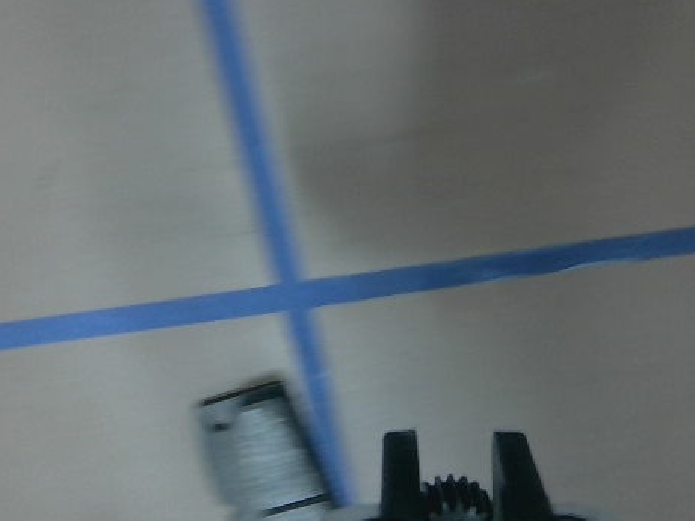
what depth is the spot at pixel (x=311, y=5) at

216 mm

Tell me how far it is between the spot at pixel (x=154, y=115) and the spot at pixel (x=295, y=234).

59 mm

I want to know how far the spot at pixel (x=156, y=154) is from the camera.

232 mm

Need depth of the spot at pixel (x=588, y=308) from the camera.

247 mm

